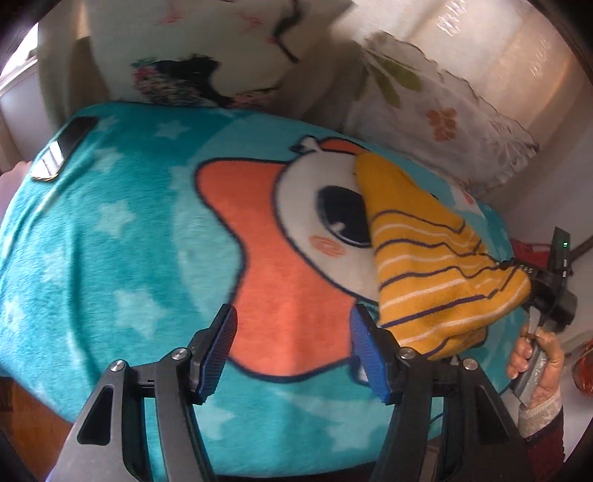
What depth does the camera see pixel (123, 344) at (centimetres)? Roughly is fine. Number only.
15
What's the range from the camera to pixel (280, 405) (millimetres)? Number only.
168
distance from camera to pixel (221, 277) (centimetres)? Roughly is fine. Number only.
21
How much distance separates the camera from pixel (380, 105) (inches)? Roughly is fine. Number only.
12
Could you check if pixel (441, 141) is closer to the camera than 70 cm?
yes
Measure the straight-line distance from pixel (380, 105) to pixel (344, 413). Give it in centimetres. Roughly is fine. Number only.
44
